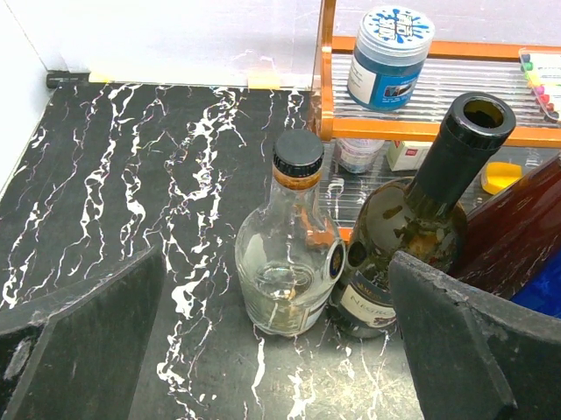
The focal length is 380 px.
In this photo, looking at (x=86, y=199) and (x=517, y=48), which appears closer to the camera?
(x=517, y=48)

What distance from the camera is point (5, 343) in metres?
0.06

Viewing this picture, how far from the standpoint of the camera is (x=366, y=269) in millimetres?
274

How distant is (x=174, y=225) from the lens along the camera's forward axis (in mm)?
468

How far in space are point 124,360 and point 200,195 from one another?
38.9 cm

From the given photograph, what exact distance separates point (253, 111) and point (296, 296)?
1.173 feet

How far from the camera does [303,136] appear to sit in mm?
211

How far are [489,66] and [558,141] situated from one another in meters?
0.12

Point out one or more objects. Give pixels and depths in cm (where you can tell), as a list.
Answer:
- clear squat bottle (292, 254)
- dark open-necked bottle (428, 232): 23.7 cm

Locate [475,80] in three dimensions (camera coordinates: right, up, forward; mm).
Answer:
(205, 136, 398)

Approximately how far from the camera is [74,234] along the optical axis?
0.46 meters

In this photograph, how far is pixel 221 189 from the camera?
1.632ft

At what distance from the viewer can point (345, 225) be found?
1.552ft

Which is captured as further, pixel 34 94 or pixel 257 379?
pixel 34 94

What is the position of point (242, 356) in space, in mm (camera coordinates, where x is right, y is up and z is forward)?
(-39, -151, 388)

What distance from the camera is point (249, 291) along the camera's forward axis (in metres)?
0.32

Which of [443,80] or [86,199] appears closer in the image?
[443,80]

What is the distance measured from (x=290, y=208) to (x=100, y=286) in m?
0.15
